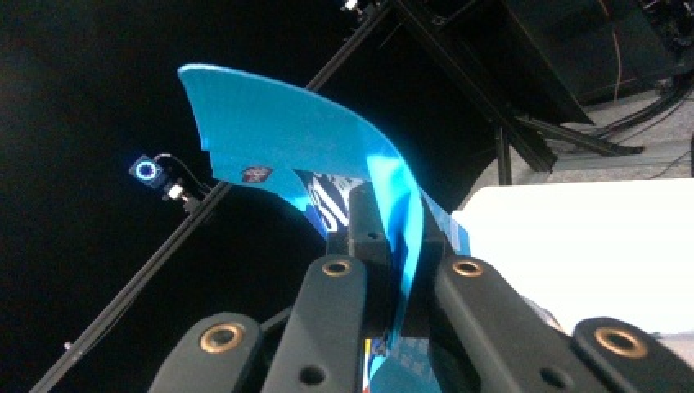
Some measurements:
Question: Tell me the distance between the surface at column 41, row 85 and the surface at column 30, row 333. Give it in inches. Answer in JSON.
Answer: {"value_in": 28.1}

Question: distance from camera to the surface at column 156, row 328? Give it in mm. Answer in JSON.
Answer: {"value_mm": 1115}

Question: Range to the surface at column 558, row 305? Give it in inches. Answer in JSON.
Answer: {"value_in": 15.1}

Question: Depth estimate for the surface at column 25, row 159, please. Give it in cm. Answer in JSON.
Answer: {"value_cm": 100.9}

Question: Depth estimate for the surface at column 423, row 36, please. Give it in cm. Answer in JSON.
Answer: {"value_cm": 135.6}

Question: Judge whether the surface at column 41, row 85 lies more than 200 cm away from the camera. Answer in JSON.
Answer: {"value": false}

